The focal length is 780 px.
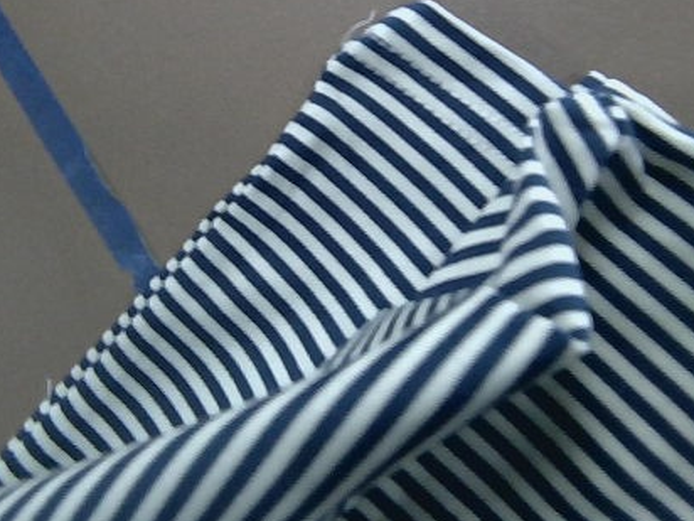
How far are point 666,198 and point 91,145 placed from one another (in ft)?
0.463

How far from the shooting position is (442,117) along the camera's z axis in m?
0.179

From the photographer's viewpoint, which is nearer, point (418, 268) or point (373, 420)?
point (373, 420)

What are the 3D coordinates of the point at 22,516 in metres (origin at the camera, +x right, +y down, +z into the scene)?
(-0.065, 0.051, 0.157)

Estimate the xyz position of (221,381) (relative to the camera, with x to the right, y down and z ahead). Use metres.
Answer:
(-0.030, 0.028, 0.185)

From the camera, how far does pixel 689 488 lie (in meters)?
0.158

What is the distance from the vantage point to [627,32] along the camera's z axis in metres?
0.178

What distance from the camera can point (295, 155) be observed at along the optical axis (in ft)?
0.604

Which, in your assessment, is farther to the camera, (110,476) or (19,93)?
(19,93)

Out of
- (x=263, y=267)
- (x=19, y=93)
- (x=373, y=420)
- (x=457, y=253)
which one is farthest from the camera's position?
(x=19, y=93)

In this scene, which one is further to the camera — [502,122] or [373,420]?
[502,122]

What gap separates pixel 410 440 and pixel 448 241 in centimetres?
5.2

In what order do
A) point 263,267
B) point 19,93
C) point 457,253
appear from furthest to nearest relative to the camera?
point 19,93 > point 263,267 > point 457,253

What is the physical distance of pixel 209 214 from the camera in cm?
19.1

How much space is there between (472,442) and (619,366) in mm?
34

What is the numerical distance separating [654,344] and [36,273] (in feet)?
0.496

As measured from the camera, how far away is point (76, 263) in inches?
7.96

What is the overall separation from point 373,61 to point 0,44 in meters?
0.109

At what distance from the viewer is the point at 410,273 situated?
0.177m

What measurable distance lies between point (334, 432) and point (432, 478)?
0.119ft

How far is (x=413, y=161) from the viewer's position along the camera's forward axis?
179 millimetres

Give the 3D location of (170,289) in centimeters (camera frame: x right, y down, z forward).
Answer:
(-4.3, 0.7, 18.8)

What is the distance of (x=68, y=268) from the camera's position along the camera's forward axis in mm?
203
